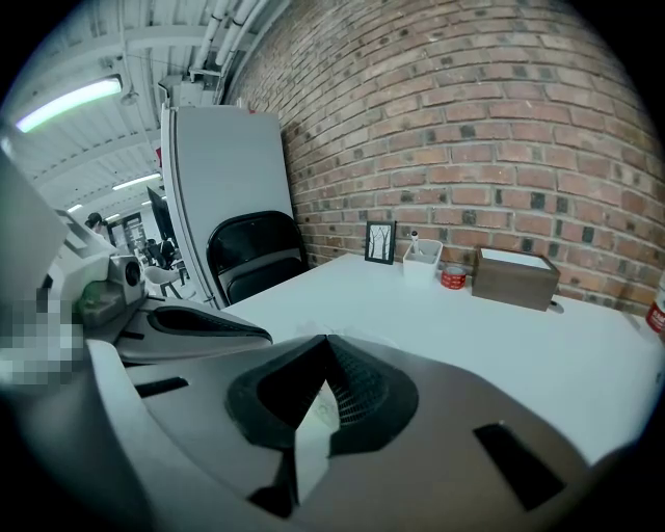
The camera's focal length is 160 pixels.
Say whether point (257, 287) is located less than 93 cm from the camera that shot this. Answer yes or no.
Yes.
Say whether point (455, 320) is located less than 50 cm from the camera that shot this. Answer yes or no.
Yes.
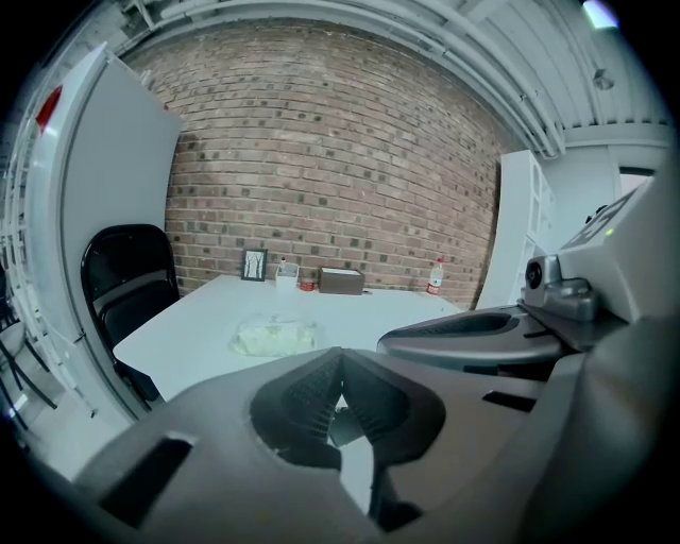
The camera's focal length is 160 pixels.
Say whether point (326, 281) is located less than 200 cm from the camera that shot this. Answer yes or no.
Yes.
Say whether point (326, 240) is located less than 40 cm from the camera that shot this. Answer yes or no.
No.
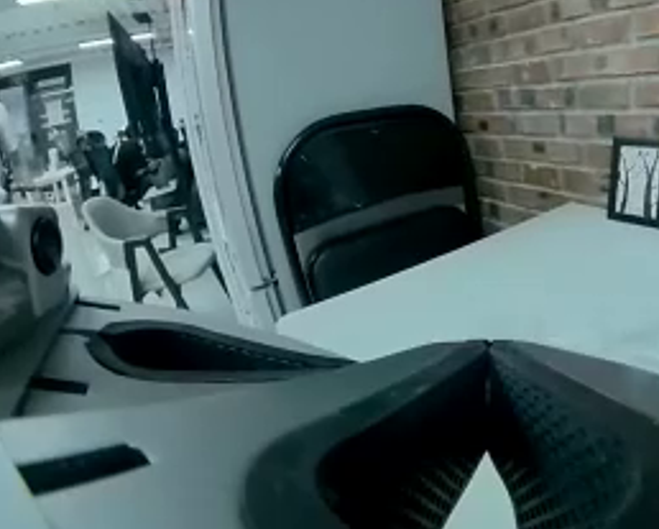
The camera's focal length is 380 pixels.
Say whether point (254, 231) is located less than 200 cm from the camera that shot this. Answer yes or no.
Yes.
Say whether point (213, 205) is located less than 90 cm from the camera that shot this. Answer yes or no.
No.
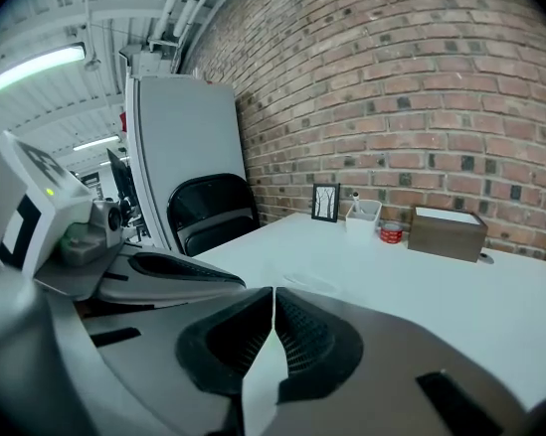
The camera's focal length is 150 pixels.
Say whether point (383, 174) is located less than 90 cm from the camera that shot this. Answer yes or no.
Yes.
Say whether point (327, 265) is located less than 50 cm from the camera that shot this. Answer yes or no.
Yes.
